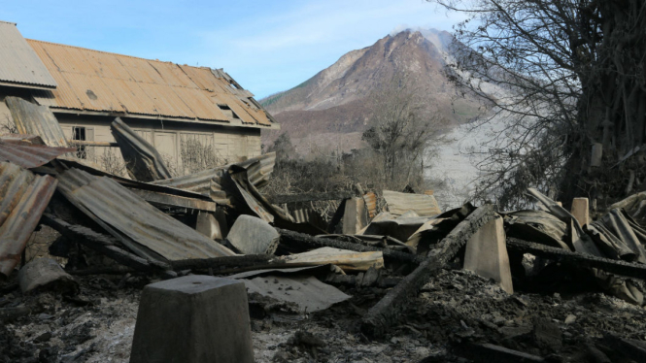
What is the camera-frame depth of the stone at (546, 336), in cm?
301.8
